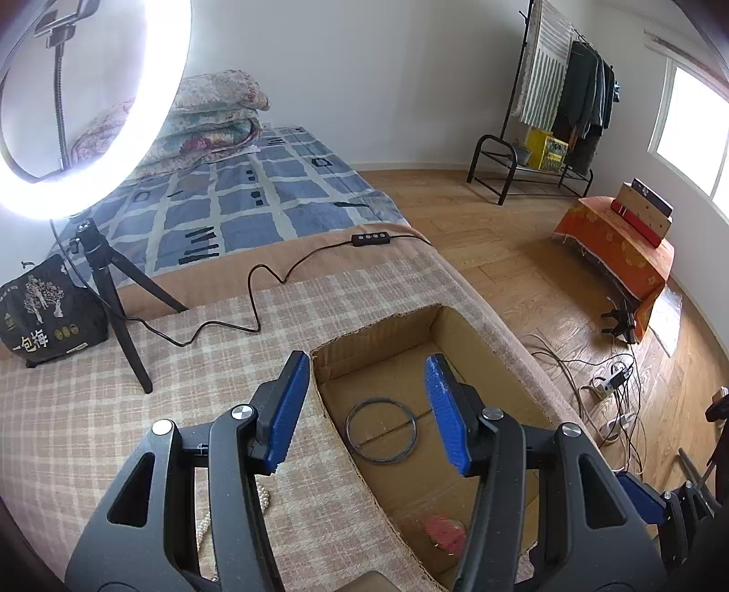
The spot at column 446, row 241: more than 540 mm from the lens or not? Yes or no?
yes
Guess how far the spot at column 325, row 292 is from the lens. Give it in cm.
Depth: 39.3 cm.
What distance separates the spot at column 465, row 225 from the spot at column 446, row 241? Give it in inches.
approx 8.6 in
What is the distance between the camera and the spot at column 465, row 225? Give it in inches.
It's 50.6 in away.
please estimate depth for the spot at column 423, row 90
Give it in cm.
Roughly 137.7 cm from the viewpoint.
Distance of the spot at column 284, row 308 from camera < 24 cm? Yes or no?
no
